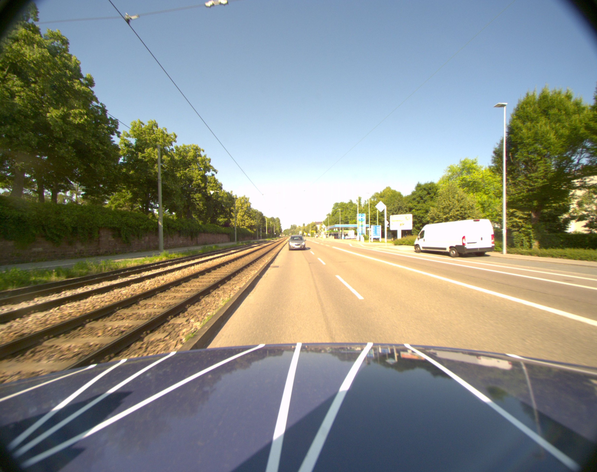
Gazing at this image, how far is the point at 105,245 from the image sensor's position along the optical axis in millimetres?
14577

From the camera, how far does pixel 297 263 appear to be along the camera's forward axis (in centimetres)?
1251

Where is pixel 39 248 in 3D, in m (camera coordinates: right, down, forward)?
(-13.93, 0.55, 11.20)

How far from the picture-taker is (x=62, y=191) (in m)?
21.1

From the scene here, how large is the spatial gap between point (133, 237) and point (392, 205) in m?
42.0

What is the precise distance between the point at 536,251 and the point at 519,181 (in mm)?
4628

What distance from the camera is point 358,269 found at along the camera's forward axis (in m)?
9.87

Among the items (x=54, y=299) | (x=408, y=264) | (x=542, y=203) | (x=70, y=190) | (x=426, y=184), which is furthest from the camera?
(x=426, y=184)

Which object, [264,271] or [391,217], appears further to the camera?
[391,217]

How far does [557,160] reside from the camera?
38.4ft

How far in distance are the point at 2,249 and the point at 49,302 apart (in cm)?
834

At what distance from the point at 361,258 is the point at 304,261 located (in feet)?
13.0

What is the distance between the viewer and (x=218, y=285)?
6605 mm

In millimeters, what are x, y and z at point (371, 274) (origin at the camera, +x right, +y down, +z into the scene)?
(2972, 1473, 8620)

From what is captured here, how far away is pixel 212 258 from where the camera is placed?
53.7 ft

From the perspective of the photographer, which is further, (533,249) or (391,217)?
(391,217)

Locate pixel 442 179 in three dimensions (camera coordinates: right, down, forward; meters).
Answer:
(33.11, -13.67, 48.60)

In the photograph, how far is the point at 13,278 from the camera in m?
6.48

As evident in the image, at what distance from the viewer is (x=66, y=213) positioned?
12.4 metres

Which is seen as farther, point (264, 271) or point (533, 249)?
point (533, 249)

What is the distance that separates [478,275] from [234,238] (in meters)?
44.2

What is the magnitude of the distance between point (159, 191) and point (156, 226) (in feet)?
22.8

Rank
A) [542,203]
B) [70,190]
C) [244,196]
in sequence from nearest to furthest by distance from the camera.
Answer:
[542,203] < [70,190] < [244,196]
